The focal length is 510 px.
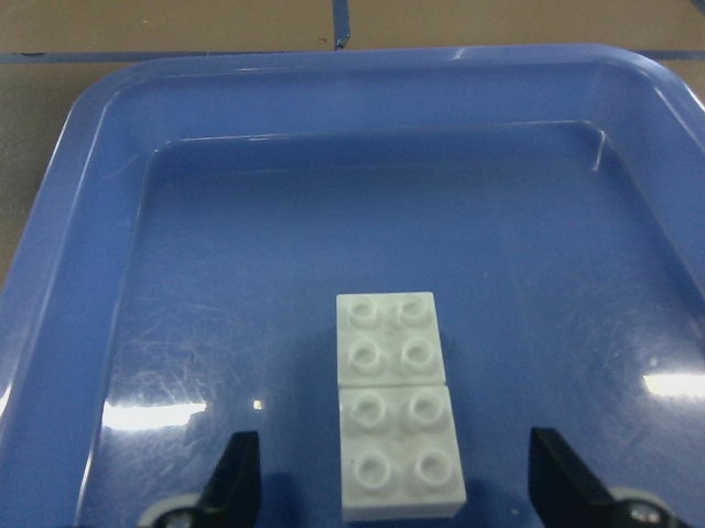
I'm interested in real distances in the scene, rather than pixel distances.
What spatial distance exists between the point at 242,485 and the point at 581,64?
0.231 m

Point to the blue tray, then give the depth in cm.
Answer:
[99, 220], 19.0 cm

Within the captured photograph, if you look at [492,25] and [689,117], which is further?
[492,25]

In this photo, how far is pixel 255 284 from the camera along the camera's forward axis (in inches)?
7.67

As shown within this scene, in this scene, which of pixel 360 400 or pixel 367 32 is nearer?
pixel 360 400

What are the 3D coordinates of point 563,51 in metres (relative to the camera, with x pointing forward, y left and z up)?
(0.243, -0.099, 0.101)

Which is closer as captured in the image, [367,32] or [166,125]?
[166,125]

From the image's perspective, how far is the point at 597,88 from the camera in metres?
0.246

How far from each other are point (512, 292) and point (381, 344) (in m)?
0.064

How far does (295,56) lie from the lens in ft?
0.770

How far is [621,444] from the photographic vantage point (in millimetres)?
160

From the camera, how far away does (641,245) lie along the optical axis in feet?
0.687

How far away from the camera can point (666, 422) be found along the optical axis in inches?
6.49

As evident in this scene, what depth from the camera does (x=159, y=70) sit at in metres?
0.227

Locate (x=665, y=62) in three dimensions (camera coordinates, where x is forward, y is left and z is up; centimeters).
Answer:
(29.7, -18.1, 11.8)

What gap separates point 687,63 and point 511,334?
8.98 inches

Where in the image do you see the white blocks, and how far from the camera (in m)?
(397, 402), 0.148 m

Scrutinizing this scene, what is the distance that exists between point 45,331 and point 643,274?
0.211 m

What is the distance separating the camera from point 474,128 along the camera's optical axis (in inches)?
9.99
